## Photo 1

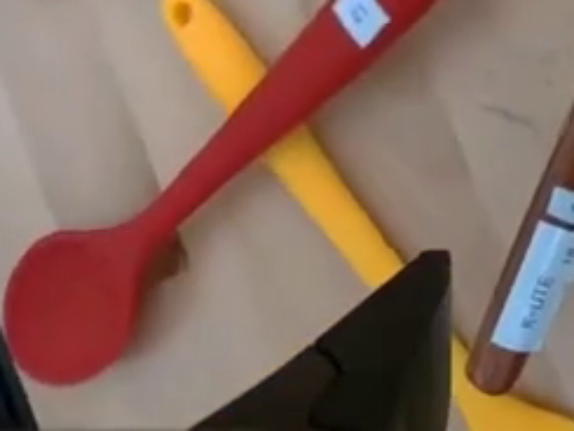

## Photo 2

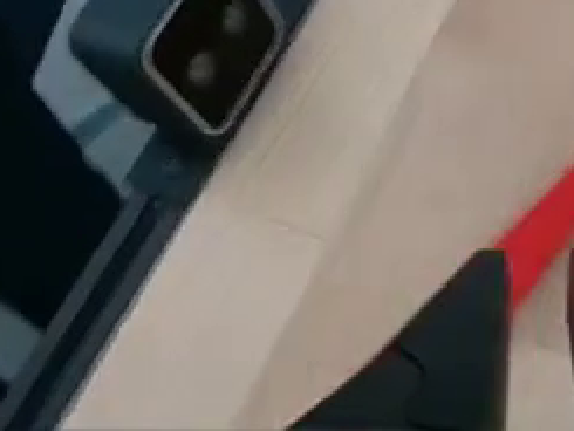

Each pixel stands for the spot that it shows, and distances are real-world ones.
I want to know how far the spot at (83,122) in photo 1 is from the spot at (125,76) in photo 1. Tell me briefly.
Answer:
Roughly 2.4 centimeters in a straight line.
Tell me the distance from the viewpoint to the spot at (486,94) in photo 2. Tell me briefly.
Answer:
22.7 centimeters.
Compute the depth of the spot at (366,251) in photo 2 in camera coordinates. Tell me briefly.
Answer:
Depth: 22.5 centimeters.
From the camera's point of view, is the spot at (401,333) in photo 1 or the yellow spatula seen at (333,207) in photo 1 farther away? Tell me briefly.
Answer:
I think the yellow spatula seen at (333,207) in photo 1.
